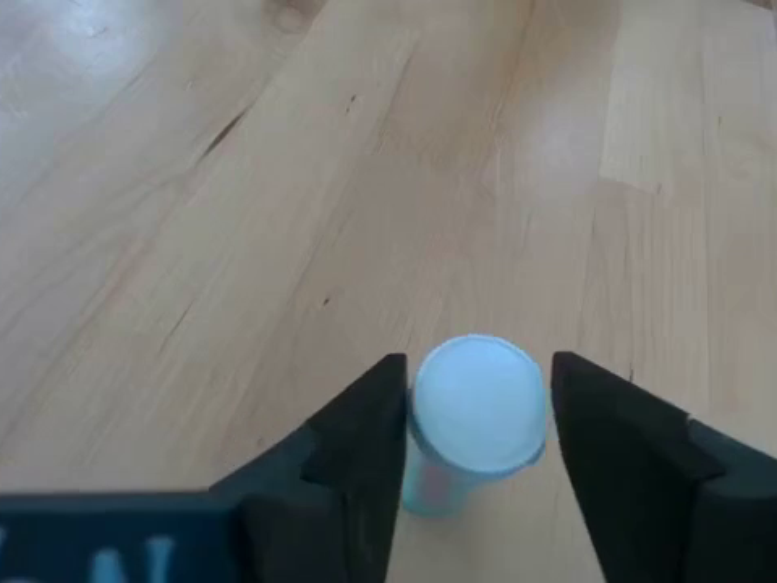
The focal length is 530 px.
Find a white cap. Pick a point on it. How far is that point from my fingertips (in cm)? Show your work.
Where the fingertips would meet: at (492, 377), depth ≈ 10.9 cm
White cap: at (479, 391), depth ≈ 9.6 cm
Ahead = object depth − fingertip depth = 9.6 − 10.9 = -1.3 cm
Right of the fingertips ≈ -0.4 cm
Down from the fingertips ≈ 0.0 cm
Distance = √(ahead² + right² + down²) = √((-1.3)² + (-0.4)² + 0.0²) = 1.4 cm
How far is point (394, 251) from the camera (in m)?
0.183
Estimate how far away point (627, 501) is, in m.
0.079
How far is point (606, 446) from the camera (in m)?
0.086
